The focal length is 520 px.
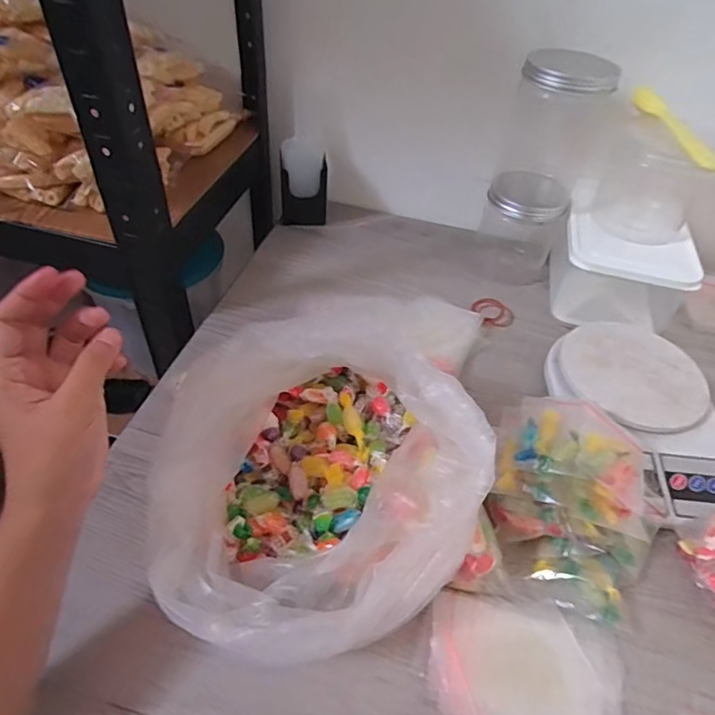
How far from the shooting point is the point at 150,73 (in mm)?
525

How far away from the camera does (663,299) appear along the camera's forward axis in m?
0.584

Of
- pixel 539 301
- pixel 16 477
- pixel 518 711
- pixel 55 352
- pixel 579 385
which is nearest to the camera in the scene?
pixel 16 477

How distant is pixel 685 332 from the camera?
582mm

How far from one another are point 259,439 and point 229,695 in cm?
16.8

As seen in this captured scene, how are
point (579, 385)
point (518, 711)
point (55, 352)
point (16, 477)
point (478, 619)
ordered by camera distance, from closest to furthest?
point (16, 477) → point (55, 352) → point (518, 711) → point (478, 619) → point (579, 385)

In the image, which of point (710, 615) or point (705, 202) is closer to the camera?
point (710, 615)

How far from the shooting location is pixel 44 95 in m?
0.441

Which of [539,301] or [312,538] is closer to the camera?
[312,538]

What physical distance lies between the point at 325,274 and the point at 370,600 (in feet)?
1.328

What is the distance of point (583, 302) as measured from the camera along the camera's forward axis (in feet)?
1.947

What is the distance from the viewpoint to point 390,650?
34.3cm

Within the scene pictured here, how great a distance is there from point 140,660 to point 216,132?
54.7 centimetres

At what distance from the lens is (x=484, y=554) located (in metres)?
0.363

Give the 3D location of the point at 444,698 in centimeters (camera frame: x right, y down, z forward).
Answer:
(5.3, 21.0, 31.9)

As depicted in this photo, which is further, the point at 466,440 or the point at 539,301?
the point at 539,301

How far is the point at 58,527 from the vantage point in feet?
0.888

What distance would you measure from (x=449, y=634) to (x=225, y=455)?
7.63 inches

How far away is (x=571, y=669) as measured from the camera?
0.339 metres

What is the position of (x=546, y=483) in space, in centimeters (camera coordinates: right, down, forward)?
(13.8, 9.1, 37.8)

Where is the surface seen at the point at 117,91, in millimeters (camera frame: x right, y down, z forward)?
(-182, -201, 391)

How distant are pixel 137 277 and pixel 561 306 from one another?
18.19 inches

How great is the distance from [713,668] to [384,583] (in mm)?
238
